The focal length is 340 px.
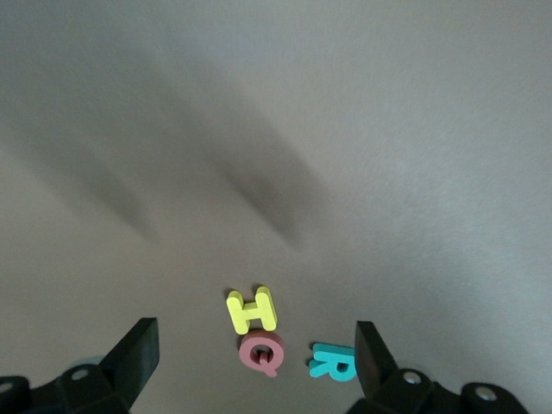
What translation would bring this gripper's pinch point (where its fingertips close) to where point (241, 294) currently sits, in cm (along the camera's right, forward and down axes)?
(-1.6, 6.9, -0.4)

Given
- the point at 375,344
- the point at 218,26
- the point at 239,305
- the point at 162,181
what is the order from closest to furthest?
the point at 375,344
the point at 218,26
the point at 162,181
the point at 239,305

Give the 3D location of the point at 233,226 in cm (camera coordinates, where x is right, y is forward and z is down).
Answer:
(-2.9, 21.5, 1.0)

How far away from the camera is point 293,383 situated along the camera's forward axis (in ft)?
0.85

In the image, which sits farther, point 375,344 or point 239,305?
point 239,305

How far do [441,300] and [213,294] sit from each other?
156 millimetres

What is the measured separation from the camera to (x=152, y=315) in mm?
245

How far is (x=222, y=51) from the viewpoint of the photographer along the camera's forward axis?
0.587ft

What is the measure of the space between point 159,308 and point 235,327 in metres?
0.06

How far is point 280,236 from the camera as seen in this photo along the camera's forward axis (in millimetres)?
216

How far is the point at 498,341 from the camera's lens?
0.764 feet

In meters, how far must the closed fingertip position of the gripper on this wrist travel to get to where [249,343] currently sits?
0.08

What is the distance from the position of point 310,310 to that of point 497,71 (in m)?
0.18

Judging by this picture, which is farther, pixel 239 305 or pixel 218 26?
pixel 239 305

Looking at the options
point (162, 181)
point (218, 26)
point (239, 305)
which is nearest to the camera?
point (218, 26)

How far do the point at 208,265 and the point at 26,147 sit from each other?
0.440 feet

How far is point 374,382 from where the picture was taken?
0.12 m

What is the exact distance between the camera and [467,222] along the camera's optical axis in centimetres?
20.4

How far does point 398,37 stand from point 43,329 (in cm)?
31.5

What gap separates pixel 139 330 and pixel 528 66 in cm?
22.6

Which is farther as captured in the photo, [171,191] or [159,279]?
[159,279]

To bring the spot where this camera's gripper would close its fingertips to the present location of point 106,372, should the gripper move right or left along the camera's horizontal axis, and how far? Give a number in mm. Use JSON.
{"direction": "left", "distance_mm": 48}

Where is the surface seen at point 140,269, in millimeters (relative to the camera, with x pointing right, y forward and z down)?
(-96, 231, 41)

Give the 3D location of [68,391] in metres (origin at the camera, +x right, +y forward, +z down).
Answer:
(-0.061, 0.096, 0.053)

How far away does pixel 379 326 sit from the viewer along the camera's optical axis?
0.23 m

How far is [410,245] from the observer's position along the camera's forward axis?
0.695 feet

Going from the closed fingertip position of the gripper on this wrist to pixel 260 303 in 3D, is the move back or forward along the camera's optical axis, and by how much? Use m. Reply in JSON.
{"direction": "forward", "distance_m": 0.063}
